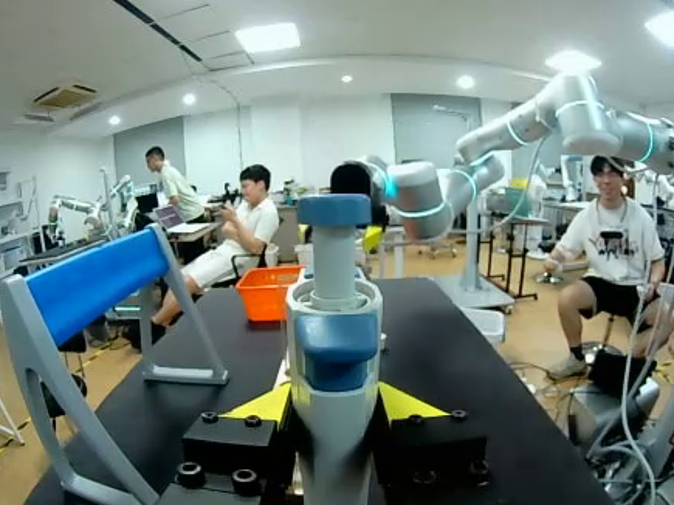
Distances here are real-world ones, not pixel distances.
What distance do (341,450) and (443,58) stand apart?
4553 millimetres

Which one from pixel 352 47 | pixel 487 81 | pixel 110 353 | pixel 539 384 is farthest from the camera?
pixel 487 81

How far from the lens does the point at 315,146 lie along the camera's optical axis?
17.490 ft

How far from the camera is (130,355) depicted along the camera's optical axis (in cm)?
197.4

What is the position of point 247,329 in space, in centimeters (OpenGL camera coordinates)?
(-20.0, -17.0, -70.0)

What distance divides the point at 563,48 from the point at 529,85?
1.542 m

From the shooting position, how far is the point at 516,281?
9.849 ft

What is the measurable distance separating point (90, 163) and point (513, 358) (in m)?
6.786

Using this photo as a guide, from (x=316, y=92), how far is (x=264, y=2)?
286.8 centimetres

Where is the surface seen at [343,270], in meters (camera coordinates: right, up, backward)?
(0.002, -0.005, -0.089)

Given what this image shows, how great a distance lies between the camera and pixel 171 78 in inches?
132.53

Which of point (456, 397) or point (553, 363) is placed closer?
point (456, 397)

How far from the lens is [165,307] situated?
84.16 inches

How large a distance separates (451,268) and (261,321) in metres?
3.313

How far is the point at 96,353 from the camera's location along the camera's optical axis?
1954mm

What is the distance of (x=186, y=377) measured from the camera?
48.8cm

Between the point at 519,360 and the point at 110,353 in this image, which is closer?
the point at 519,360

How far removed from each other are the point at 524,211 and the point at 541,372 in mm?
1456

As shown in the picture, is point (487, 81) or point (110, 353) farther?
point (487, 81)

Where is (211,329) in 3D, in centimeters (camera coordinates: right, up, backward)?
(-28.8, -17.5, -70.4)

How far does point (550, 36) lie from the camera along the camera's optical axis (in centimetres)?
239.3

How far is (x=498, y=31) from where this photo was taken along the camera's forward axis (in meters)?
2.593

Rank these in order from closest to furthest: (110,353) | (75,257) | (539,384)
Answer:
1. (75,257)
2. (539,384)
3. (110,353)
